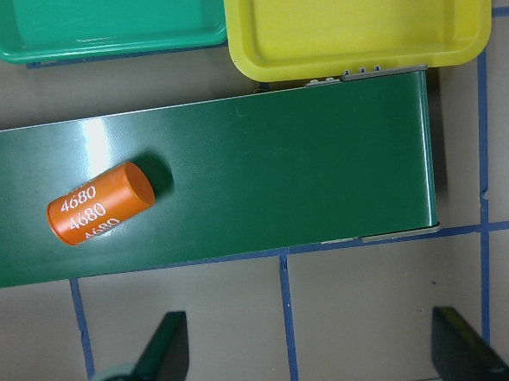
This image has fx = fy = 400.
Prompt: Would the test x > width / 2 evaluate to true for the green tray at <61, 13>?
Response: no

Prompt: To centre the orange cylinder at <121, 193> in the frame, would a left or right pan of the camera help?
Response: left

Prompt: From the camera's view, which way, left or right, would the orange cylinder at <121, 193> need to slide to meet the gripper?
Response: right

